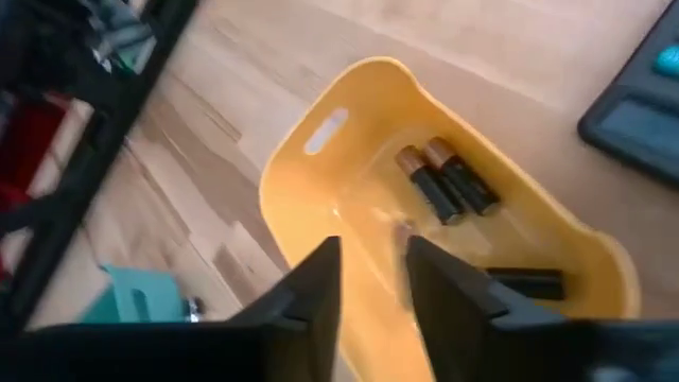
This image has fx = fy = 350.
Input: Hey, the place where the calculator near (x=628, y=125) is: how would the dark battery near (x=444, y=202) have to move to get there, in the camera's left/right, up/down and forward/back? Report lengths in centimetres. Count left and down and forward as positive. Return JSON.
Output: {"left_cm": -5.3, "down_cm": -3.0, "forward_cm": -5.5}
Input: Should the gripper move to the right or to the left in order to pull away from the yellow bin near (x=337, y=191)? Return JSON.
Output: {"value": "right"}
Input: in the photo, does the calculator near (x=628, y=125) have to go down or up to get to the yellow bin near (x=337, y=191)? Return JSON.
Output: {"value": "down"}
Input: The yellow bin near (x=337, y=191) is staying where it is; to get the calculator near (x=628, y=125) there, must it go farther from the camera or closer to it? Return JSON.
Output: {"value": "farther"}
